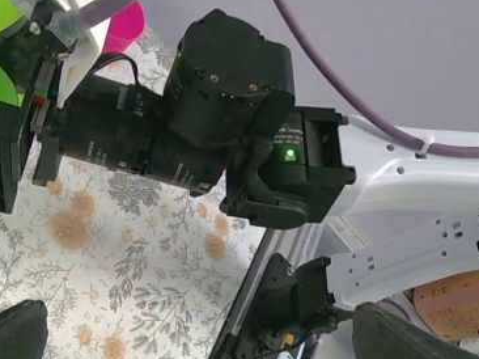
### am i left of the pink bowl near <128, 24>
No

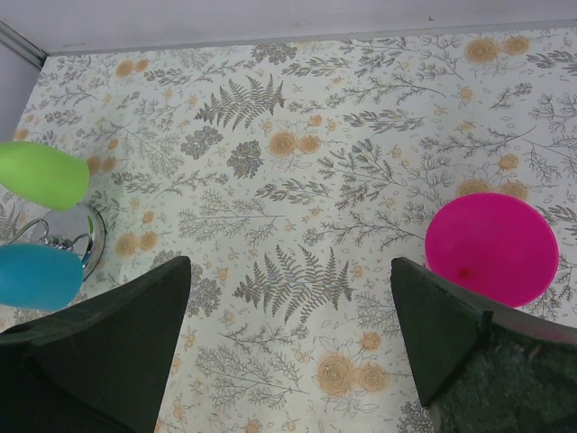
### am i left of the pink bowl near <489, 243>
Yes

